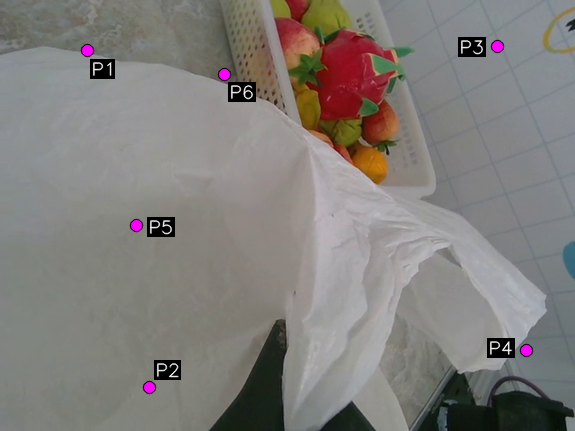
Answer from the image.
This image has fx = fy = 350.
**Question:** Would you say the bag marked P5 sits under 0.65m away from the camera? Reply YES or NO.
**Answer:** YES

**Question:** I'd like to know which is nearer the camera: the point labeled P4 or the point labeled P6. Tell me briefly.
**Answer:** The point labeled P6, I think.

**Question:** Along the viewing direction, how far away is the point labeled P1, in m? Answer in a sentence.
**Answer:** It's roughly 0.310m from the lens.

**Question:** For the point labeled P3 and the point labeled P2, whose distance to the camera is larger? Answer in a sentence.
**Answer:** The point labeled P3 is more distant.

